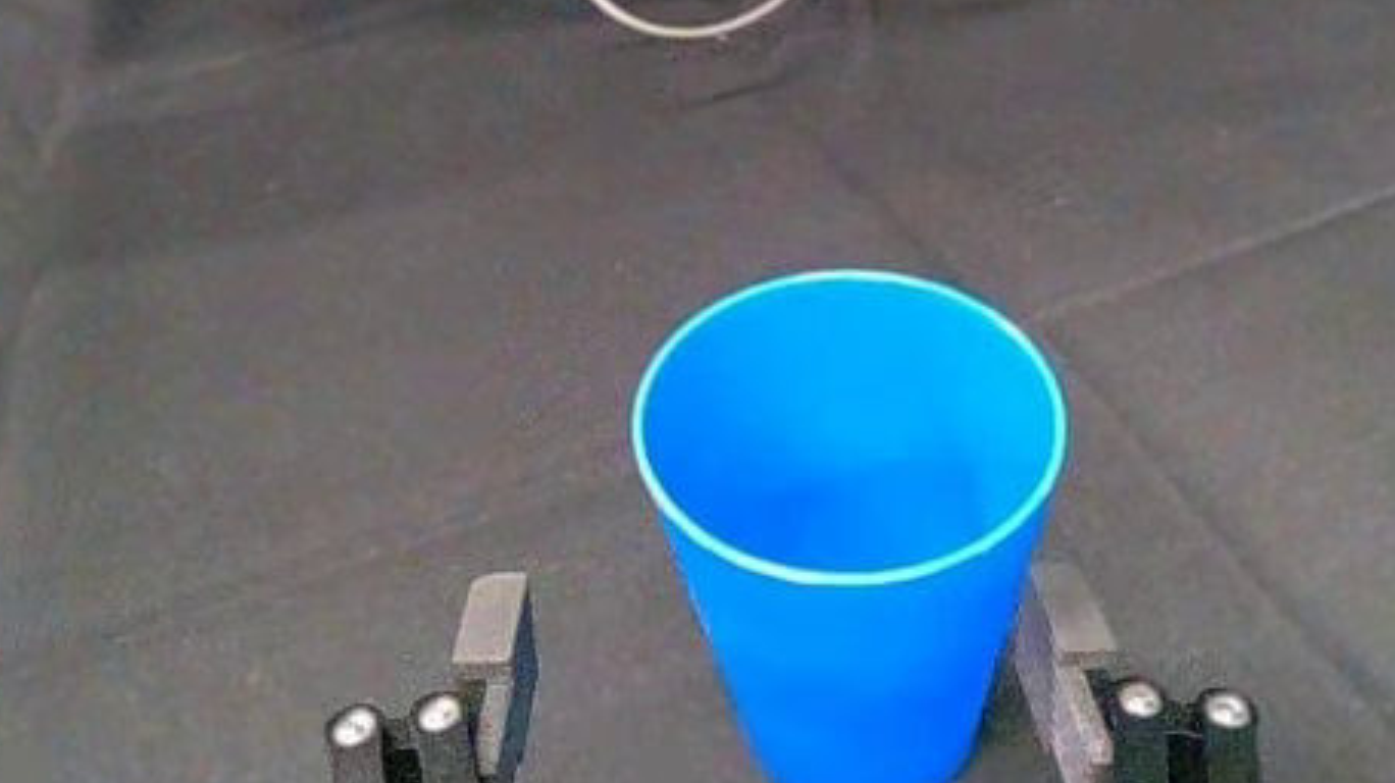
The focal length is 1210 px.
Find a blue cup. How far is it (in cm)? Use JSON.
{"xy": [848, 435], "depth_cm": 22.1}
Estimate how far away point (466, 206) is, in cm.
37.6
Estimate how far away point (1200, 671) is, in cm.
22.8
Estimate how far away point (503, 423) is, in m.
0.30
